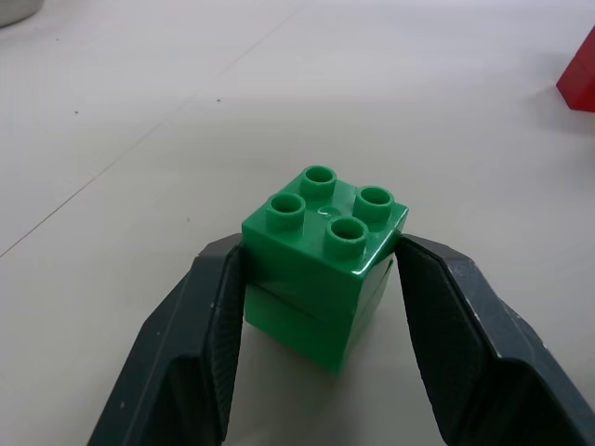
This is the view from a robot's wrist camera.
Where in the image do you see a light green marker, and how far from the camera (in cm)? not in view
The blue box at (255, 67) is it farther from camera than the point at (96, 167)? no blue box in view
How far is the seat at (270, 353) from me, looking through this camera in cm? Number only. no seat visible
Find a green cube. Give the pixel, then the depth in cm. (323, 260), 8.0 cm
